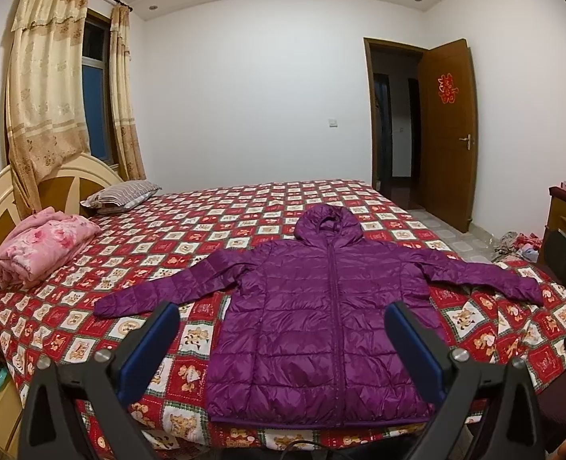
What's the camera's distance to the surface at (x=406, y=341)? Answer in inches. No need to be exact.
3 inches
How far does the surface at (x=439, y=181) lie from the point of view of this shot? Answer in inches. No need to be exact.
94 inches
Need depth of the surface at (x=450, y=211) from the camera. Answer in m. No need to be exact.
2.23 meters
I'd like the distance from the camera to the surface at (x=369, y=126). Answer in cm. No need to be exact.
237 centimeters
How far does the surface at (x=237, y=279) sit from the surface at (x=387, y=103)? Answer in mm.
4244 millimeters
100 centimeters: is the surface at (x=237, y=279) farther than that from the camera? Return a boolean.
false
